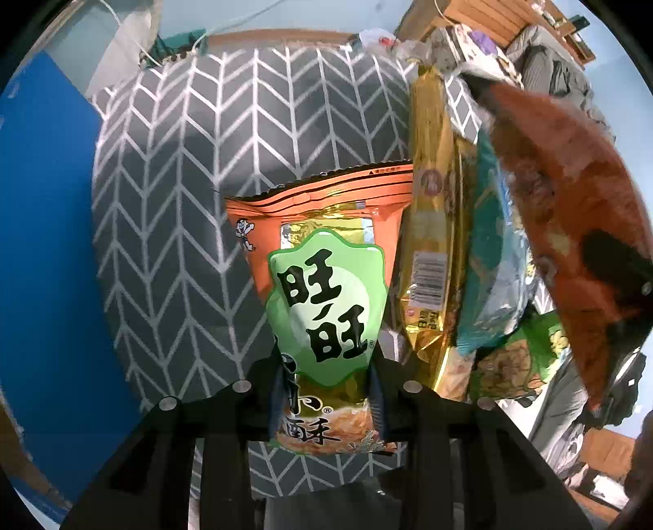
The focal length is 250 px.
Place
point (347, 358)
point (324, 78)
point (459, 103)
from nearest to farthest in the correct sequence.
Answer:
point (347, 358) < point (324, 78) < point (459, 103)

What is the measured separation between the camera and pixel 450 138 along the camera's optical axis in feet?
0.44

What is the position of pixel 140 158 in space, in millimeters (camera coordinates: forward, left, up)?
(128, 131, 83)

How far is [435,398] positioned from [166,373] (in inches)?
6.24

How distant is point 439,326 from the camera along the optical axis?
0.13 metres

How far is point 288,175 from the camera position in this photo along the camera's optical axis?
0.498ft

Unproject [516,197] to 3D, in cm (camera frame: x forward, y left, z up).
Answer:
(8.4, -8.6, 3.5)

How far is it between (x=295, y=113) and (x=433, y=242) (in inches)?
5.11

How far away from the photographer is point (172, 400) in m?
0.07

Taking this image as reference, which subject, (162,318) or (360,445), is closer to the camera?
(360,445)

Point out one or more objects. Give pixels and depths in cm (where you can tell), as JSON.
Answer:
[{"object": "blue box", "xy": [45, 228]}, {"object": "green bag", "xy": [514, 363], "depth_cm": 15.0}, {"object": "teal bag", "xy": [494, 265], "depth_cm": 13.2}, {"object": "gold bag", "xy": [433, 204], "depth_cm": 13.4}, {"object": "grey chevron tablecloth", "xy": [184, 184], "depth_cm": 13.7}]

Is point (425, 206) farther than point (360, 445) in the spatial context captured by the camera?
Yes

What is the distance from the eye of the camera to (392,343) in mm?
168

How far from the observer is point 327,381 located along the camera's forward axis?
0.300 ft

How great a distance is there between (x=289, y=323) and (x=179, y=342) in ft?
0.31

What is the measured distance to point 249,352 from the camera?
0.483 ft

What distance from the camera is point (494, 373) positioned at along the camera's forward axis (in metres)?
0.16

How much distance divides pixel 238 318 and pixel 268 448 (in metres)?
0.10
